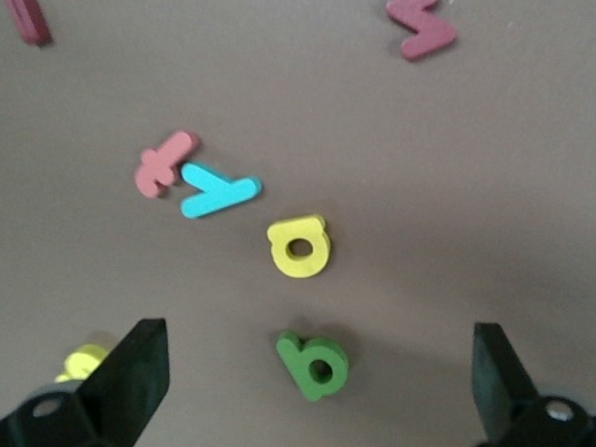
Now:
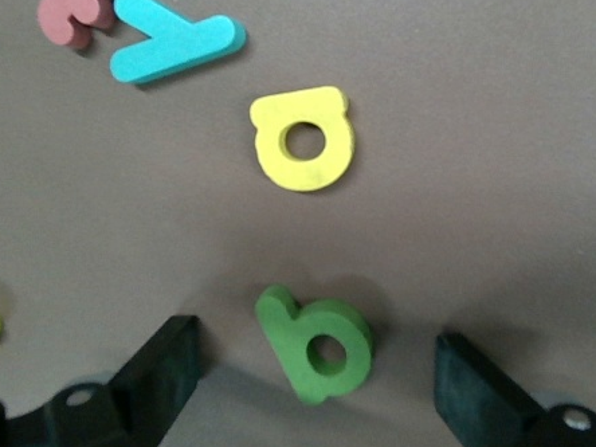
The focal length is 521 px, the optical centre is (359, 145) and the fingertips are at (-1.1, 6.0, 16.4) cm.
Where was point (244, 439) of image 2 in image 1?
[271, 425]
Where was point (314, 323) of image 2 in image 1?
[312, 353]
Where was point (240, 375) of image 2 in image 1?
[268, 386]
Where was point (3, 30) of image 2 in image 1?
[114, 188]
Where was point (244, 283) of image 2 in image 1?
[269, 332]
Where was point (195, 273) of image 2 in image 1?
[237, 327]
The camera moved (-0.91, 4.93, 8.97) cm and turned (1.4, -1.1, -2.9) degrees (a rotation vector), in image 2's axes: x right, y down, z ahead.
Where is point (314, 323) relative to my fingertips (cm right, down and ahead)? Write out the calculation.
Same point in image 1: (312, 353)
Lens distortion: small
With the camera's turn undone = (312, 353) rotated by (-1.4, 1.1, 2.9) degrees = (311, 365)
Shift in y = 365 - 323 = 42 px
Pixels from centre = 365 - 145 = 220 px
Depth = (focal length * move down - pixels from centre * move ahead) / shift = (521 * 4.93 - 220 * 8.97) / 42 = (2568.53 - 1973.4) / 42 = 595.13 / 42 = 14.2 cm
Right of the camera = (x - centre x) * depth / focal length = (314 - 359) * 14.2 / 521 = -1.2 cm
Down from the camera = (y - centre y) * depth / focal length = (323 - 145) * 14.2 / 521 = 4.9 cm
From the fingertips = (right, down, depth) - fingertips = (-1.2, 4.9, 14.2) - (-1.1, 6.0, 16.4) = (-0.1, -1.1, -2.2) cm
Between the fingers? maybe
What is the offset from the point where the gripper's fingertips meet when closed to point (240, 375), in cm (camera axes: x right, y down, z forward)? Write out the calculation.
Same point in image 1: (268, 386)
Lens distortion: small
With the camera's turn undone = (268, 386) rotated by (-1.4, 1.1, 2.9) degrees = (265, 396)
Shift in x = 265 - 240 = 25 px
Pixels from centre = 265 - 359 = -94 px
Depth = (focal length * move right - pixels from centre * move ahead) / shift = (521 * (-0.91) - (-94) * 8.97) / 25 = (-474.11 - (-843.18)) / 25 = 369.07 / 25 = 14.8 cm
Right of the camera = (x - centre x) * depth / focal length = (240 - 359) * 14.8 / 521 = -3.4 cm
Down from the camera = (y - centre y) * depth / focal length = (375 - 145) * 14.8 / 521 = 6.5 cm
From the fingertips = (right, down, depth) - fingertips = (-3.4, 6.5, 14.8) - (-1.1, 6.0, 16.4) = (-2.3, 0.5, -1.6) cm
Between the fingers? maybe
